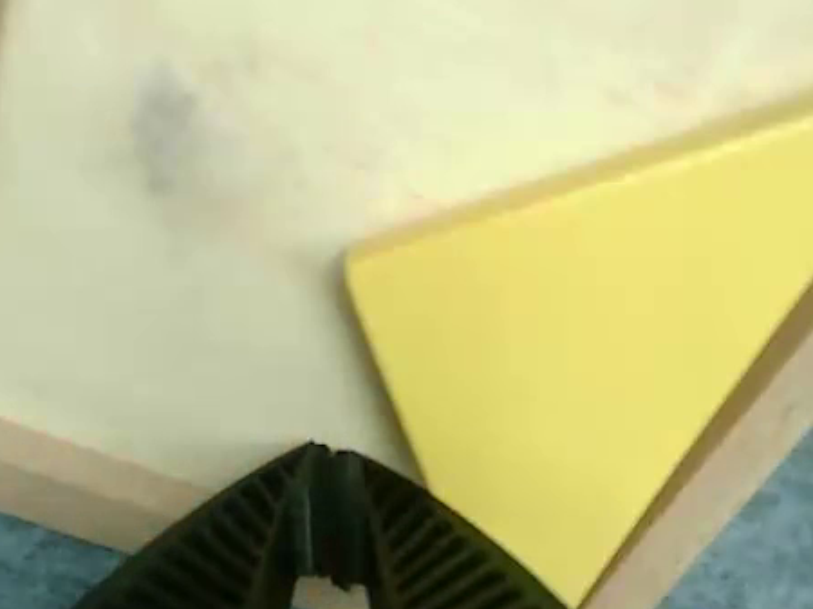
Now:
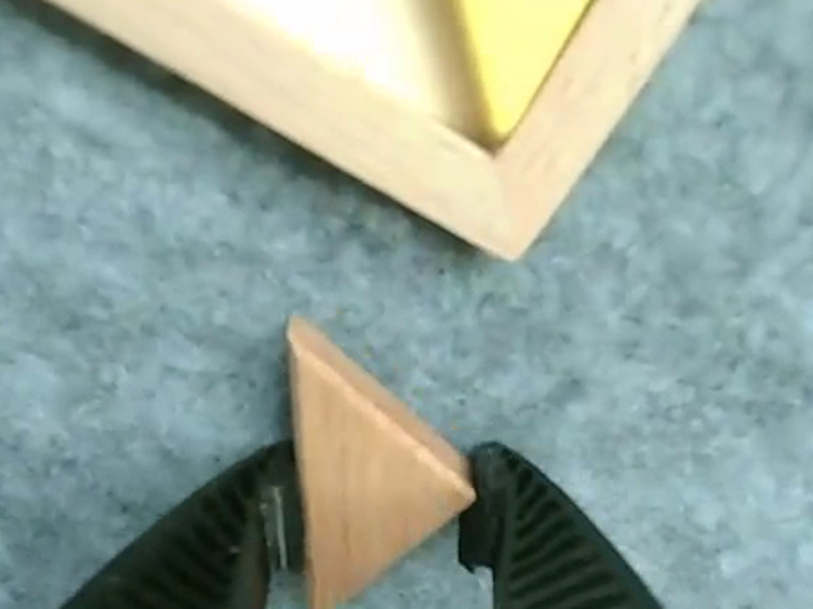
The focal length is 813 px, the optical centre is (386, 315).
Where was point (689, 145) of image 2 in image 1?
[705, 591]
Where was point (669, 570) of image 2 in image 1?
out of view
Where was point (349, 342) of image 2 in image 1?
out of view
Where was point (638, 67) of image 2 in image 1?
[660, 592]
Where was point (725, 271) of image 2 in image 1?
out of view
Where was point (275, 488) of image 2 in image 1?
on the gripper
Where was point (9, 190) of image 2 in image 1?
out of view
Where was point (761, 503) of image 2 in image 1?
out of view
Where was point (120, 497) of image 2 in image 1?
out of view
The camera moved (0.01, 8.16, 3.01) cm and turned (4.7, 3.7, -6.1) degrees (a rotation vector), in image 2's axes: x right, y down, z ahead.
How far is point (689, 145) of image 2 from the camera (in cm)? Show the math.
Match in image 1: (705, 591)
Lens distortion: small
With the camera's turn undone = (705, 591) rotated by (-4.7, -3.7, 6.1) degrees = (621, 691)
Parallax in y = 691 - 145 = 546 px
Pixels from centre = 691 - 315 = 376 px
Depth = (focal length * move down - pixels from centre * move ahead) / parallax = (813 * 8.16 - 376 * 3.01) / 546 = (6634.08 - 1131.76) / 546 = 5502.32 / 546 = 10.1 cm
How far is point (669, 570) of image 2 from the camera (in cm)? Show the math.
Match in image 1: out of view, so can't triangulate
Depth by eye ~ 12.7 cm
